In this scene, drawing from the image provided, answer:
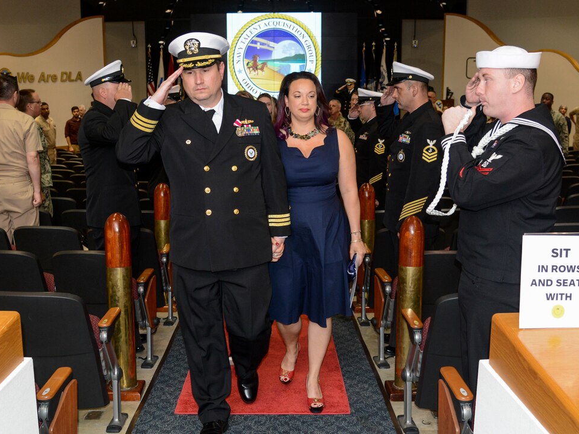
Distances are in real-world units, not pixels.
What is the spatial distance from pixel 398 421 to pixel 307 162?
50.2 inches

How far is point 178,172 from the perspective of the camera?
269 centimetres

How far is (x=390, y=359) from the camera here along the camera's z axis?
374 cm

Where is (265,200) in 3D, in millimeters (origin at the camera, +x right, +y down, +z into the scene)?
(-106, -72, 2823)

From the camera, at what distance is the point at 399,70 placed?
3.88 meters

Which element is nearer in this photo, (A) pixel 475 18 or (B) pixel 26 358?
(B) pixel 26 358

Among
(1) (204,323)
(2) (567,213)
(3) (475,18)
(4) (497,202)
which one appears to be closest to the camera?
(4) (497,202)

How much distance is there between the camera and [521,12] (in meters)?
16.6

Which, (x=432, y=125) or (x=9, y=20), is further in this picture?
(x=9, y=20)

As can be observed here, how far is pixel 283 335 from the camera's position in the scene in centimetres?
338

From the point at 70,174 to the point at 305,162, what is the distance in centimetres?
547

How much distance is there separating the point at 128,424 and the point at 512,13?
16.6 m

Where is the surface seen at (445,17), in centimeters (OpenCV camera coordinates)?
(386, -496, 1601)

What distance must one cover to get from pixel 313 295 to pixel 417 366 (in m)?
0.63

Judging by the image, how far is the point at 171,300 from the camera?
14.3 ft

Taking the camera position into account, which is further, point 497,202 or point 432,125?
point 432,125

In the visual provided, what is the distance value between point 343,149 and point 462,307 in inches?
41.8

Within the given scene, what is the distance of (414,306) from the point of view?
3085 millimetres

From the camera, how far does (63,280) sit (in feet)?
10.3

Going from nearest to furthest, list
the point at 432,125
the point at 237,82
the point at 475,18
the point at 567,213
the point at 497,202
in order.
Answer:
the point at 497,202
the point at 432,125
the point at 567,213
the point at 237,82
the point at 475,18

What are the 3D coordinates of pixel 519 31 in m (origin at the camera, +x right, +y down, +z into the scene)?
(5.93, -4.79, 16.67)

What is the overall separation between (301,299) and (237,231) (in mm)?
645

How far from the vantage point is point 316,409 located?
3055 millimetres
